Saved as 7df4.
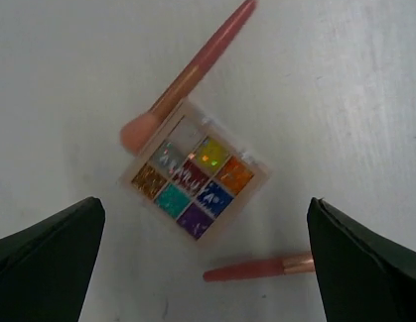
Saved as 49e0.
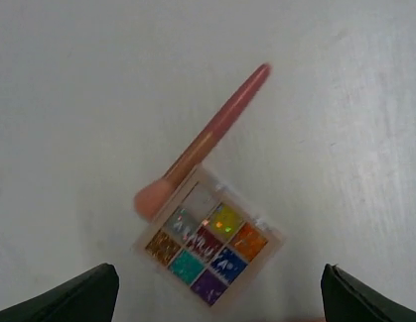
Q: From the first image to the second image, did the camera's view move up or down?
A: up
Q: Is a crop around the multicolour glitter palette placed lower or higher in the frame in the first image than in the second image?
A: higher
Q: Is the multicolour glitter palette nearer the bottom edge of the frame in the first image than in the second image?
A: no
